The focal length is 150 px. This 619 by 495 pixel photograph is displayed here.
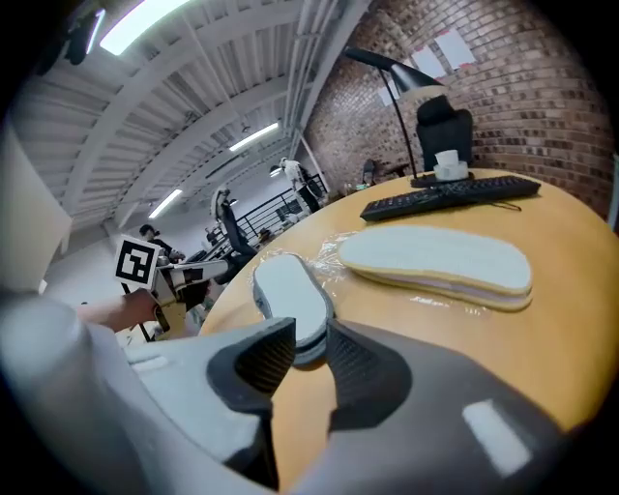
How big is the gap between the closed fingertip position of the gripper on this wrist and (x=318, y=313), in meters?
0.06

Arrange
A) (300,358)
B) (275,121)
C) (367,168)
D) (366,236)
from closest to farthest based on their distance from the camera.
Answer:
1. (300,358)
2. (366,236)
3. (367,168)
4. (275,121)

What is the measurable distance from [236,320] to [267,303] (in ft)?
0.41

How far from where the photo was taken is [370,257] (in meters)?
0.20

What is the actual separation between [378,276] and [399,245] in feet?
0.18

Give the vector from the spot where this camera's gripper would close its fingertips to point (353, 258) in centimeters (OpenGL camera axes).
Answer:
(7.1, 3.6, -11.3)

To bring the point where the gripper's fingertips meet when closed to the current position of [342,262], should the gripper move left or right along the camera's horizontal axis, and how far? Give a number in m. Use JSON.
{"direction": "right", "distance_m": 0.057}

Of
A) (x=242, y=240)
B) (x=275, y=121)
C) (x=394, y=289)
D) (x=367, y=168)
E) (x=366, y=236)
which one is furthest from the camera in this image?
(x=275, y=121)

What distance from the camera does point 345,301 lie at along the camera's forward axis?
19.4 cm

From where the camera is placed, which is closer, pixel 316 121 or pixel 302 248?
pixel 302 248

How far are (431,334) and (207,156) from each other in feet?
16.71

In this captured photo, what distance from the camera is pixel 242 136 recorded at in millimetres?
3389

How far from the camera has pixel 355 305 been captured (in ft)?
0.59

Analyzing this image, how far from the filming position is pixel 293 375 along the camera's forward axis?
0.430 feet

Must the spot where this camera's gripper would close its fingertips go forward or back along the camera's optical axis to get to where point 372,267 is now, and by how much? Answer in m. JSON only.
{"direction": "forward", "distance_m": 0.078}

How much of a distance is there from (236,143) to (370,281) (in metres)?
3.84

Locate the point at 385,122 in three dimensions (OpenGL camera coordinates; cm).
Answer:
(95.1, 161.8, -142.1)

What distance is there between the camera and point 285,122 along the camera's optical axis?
321.9 centimetres

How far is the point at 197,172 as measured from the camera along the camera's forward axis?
352.1 centimetres

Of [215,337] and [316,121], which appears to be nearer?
[215,337]

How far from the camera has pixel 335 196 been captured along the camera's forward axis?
446.3 centimetres

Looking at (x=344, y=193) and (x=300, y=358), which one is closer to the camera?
(x=300, y=358)

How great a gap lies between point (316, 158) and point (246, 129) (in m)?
2.50

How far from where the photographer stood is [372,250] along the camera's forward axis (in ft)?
0.69

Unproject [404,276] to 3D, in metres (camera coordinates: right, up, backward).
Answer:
(0.109, -0.034, -0.153)

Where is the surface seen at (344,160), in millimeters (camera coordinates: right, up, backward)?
(738, 1953, -2934)

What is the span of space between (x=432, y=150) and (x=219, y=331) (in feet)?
5.32
